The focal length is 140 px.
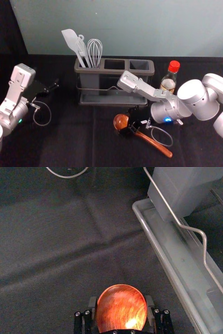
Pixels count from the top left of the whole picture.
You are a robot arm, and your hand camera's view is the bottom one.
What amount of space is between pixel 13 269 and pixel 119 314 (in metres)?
0.17

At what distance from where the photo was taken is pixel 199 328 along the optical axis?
17.3 centimetres

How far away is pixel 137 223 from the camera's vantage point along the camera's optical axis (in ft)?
0.77

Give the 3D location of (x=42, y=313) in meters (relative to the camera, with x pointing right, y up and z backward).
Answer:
(-0.093, -0.085, -0.185)

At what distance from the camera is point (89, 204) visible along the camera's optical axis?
0.25m

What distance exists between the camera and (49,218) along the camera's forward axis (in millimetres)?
238

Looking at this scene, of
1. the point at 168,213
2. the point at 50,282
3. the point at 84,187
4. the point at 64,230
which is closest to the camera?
the point at 168,213

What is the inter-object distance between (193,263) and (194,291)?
0.133 feet

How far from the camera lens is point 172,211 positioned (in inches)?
6.43

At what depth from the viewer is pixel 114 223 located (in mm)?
235

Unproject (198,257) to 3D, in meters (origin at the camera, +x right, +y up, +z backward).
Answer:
(0.130, -0.010, -0.203)

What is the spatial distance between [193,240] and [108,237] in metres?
0.13

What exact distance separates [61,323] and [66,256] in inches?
3.68

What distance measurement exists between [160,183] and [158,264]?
11.2cm

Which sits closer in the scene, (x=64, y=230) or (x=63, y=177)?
(x=64, y=230)

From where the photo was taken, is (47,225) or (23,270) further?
(47,225)

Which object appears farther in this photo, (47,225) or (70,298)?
(47,225)

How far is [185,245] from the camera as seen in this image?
0.21 m

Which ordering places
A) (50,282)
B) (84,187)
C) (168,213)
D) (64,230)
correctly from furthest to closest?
(84,187) → (64,230) → (50,282) → (168,213)

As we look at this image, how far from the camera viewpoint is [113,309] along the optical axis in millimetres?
154

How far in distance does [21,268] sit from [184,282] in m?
0.24

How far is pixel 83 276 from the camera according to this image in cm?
20.2

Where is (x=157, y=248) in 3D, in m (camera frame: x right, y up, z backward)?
(0.069, 0.004, -0.205)
